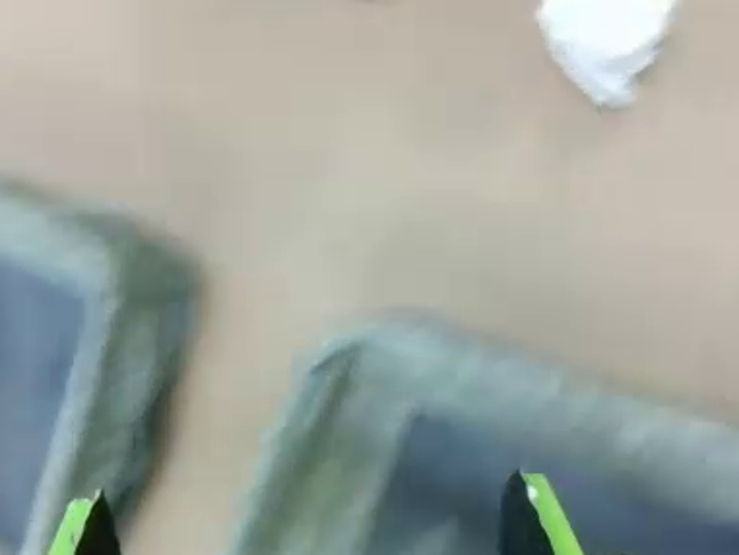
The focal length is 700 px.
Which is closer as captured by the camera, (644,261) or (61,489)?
(61,489)

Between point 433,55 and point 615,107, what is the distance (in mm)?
86

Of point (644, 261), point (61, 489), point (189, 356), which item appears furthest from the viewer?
point (189, 356)

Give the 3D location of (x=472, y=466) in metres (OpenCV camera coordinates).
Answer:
(0.045, 0.079, 0.293)

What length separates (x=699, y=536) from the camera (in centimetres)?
27.1

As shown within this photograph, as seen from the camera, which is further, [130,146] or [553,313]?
[130,146]

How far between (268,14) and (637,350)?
0.233m

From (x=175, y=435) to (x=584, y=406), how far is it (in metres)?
0.196

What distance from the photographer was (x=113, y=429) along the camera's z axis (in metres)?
0.286

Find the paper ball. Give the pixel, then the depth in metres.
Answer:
(606,28), 0.274 metres

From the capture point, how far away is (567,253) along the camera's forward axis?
300 mm

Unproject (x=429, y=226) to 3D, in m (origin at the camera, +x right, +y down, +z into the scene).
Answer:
(0.027, -0.023, 0.313)

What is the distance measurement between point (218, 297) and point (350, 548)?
130mm

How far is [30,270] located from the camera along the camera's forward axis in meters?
0.345

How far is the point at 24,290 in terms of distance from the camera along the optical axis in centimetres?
34.6

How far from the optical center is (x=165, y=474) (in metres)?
0.327

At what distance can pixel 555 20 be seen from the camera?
0.946ft

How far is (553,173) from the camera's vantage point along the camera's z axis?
0.303 metres
